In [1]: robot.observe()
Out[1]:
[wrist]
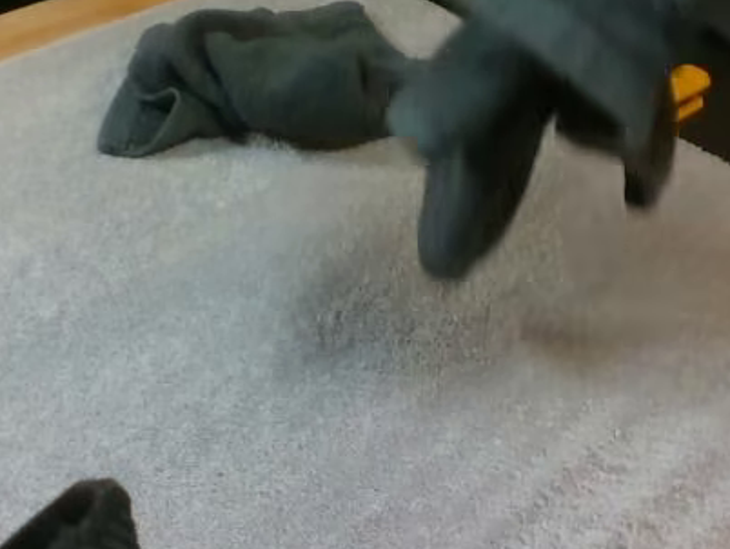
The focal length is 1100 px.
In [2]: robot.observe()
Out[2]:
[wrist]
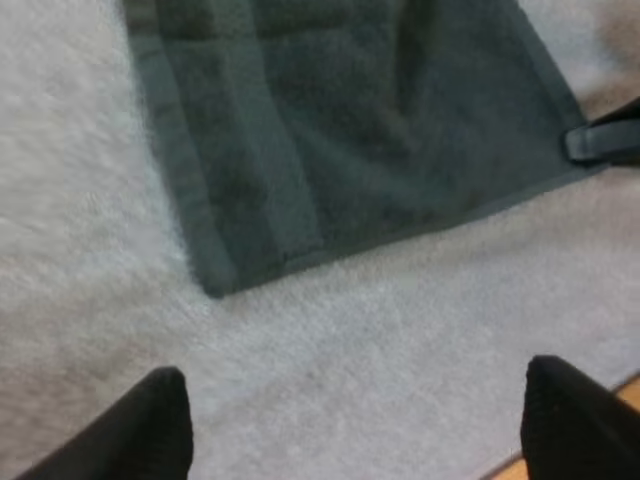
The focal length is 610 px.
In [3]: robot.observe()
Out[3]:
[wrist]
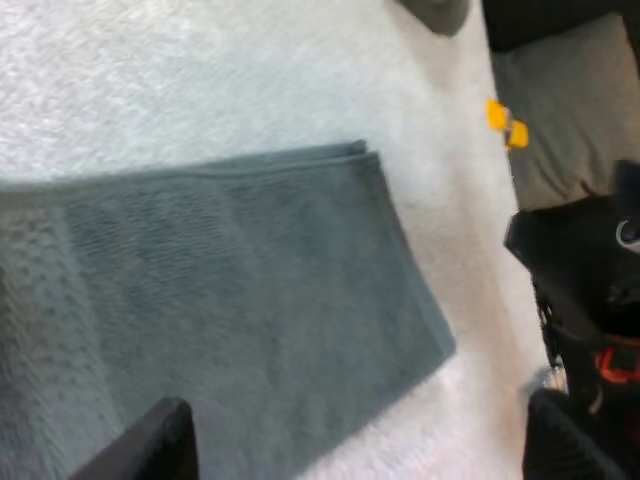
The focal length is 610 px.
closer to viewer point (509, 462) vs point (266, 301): point (266, 301)
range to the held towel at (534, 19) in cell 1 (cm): 37.4
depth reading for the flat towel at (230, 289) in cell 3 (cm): 26.0
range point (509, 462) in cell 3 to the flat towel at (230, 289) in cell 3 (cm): 31.7
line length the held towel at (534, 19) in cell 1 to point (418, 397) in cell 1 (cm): 21.3
